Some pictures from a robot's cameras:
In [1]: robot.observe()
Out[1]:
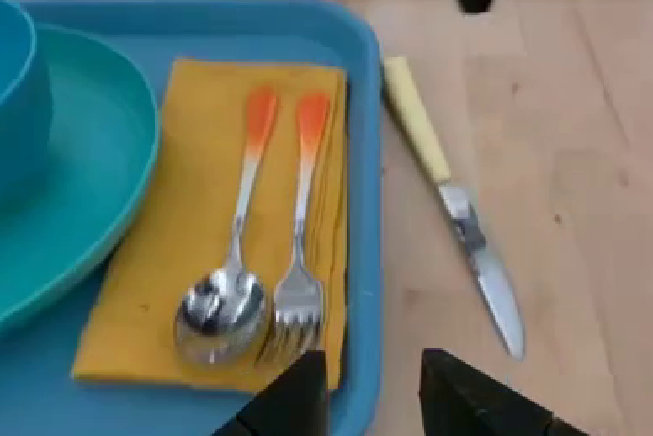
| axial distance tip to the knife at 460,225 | 7.5 in |
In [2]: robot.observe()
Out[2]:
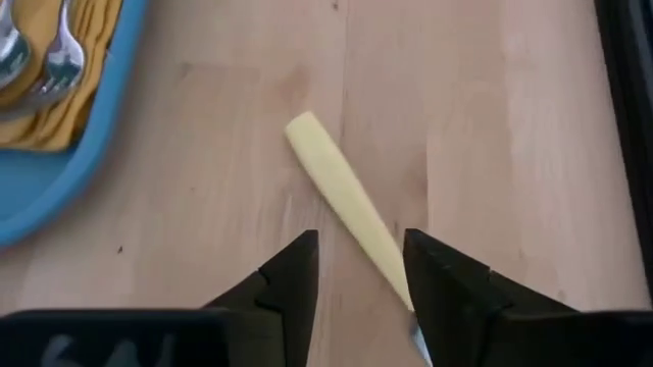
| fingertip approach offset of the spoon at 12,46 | 3.2 in |
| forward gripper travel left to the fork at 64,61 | 3.1 in |
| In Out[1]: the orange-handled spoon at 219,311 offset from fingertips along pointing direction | 4.9 in |
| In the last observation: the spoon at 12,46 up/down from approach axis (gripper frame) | Up 2.5 in |
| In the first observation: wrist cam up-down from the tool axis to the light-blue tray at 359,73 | Up 2.2 in |
